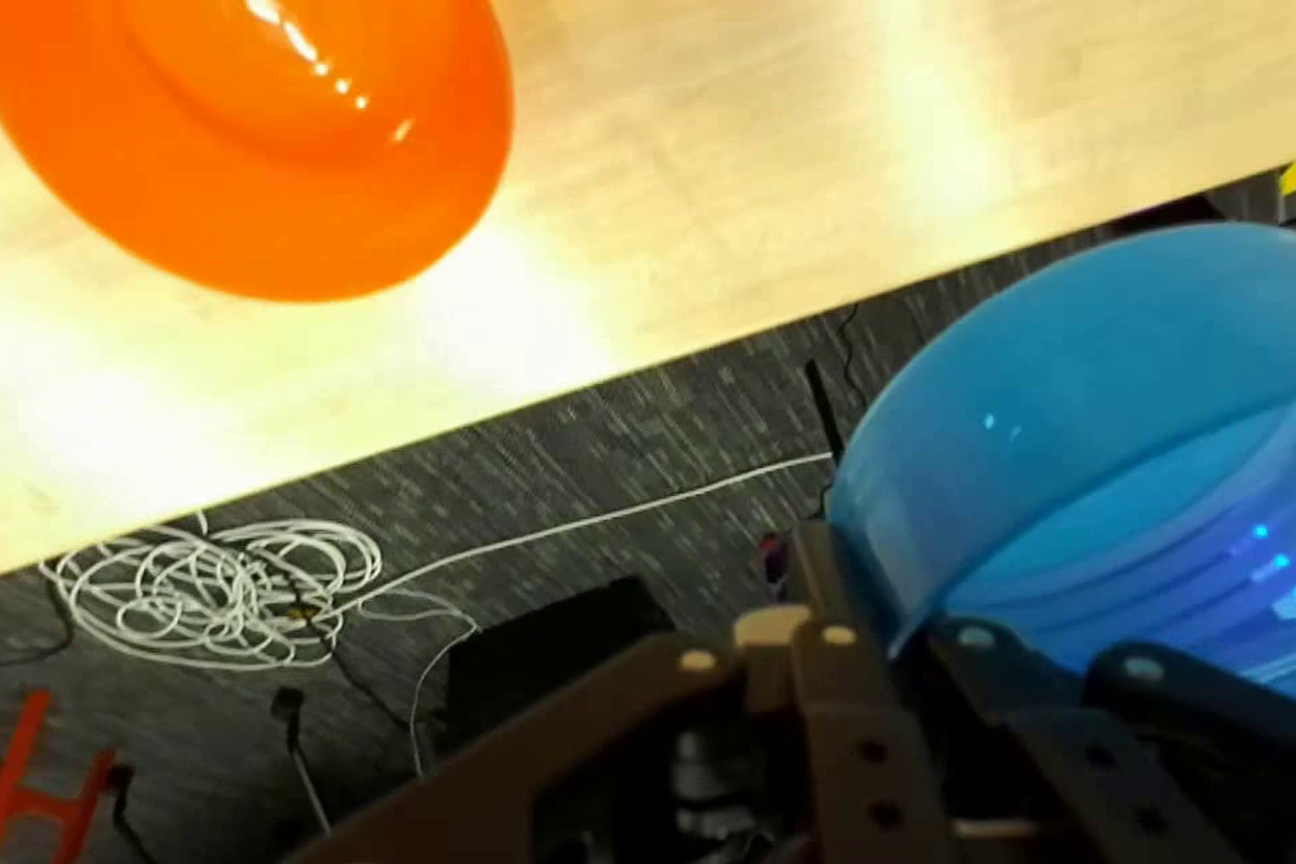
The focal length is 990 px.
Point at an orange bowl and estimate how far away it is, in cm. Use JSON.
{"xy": [264, 136], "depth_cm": 28.1}
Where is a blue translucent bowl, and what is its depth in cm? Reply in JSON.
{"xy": [1121, 399], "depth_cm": 12.0}
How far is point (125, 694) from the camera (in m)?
2.391
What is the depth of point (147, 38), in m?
0.261
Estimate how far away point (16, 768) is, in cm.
242.0
